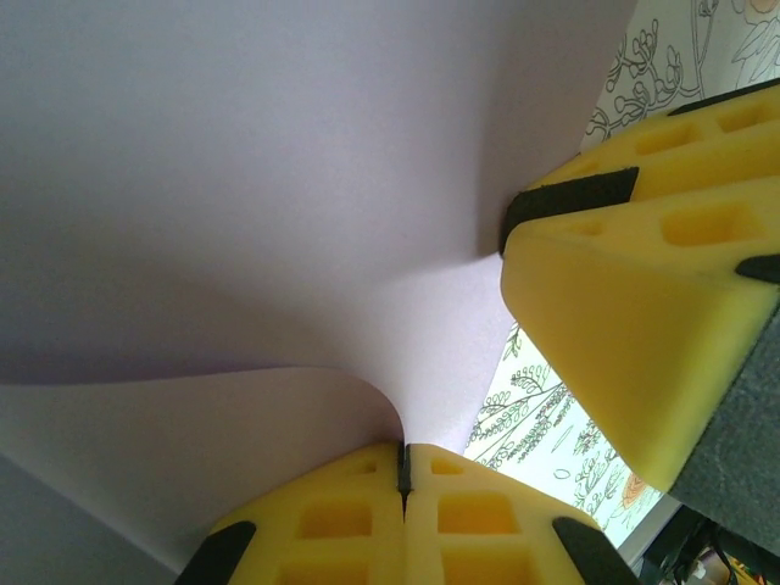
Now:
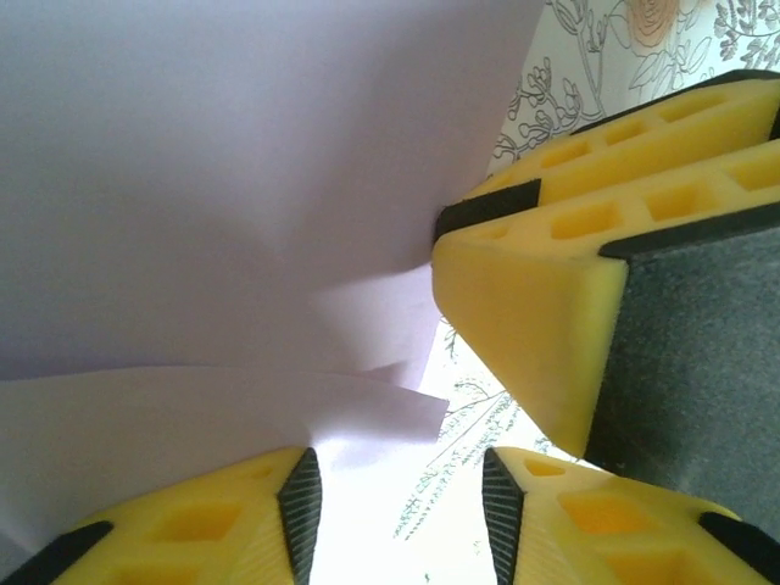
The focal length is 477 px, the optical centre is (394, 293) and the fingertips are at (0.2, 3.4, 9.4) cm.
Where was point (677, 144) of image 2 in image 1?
out of view
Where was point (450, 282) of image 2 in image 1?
[527, 280]
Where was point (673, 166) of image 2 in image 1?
out of view
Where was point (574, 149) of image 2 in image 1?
[677, 133]
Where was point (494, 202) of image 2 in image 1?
[579, 191]
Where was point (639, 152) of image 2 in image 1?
[764, 146]
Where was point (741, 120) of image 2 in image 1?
out of view
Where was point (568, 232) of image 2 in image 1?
[684, 237]
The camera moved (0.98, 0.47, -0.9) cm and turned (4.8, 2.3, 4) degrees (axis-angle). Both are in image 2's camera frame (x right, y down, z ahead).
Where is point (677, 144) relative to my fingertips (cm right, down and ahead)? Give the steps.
Same point in image 1: out of view, so can't triangulate
Depth by eye: about 8.4 cm
Right of the camera = (x - centre x) * depth / focal length = (677 - 394) * 8.4 / 477 = 5.0 cm
Down from the camera = (y - centre y) * depth / focal length = (144 - 293) * 8.4 / 477 = -2.6 cm
Offset = (right, down, depth) - fingertips = (5.0, -2.6, 8.4) - (0.2, 3.4, 9.4) = (4.8, -6.0, -1.0) cm
Between the fingers? no
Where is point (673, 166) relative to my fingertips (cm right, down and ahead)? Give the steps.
Same point in image 1: out of view, so can't triangulate
Depth by eye: about 8.5 cm
Right of the camera = (x - centre x) * depth / focal length = (673 - 394) * 8.5 / 477 = 5.0 cm
Down from the camera = (y - centre y) * depth / focal length = (166 - 293) * 8.5 / 477 = -2.3 cm
Offset = (right, down, depth) - fingertips = (5.0, -2.3, 8.5) - (0.2, 3.4, 9.4) = (4.8, -5.7, -0.9) cm
Between the fingers? no
